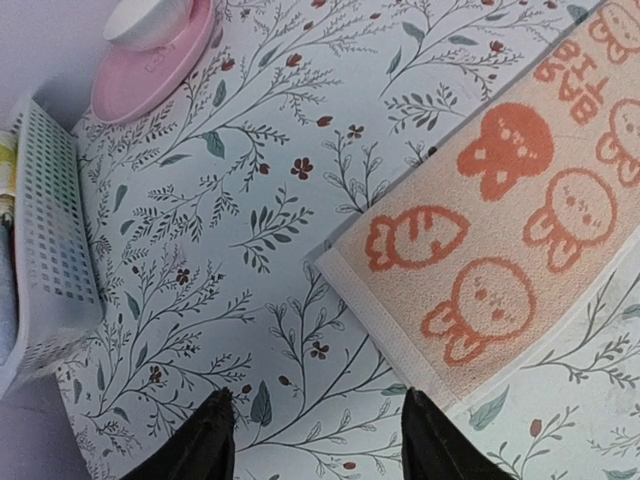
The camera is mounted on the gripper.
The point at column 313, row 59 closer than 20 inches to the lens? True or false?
True.
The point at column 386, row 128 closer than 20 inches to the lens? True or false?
True.
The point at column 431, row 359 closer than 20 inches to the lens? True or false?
True.
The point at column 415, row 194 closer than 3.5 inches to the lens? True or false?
False.
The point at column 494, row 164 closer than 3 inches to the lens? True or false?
False.
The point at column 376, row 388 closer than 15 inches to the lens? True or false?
True.
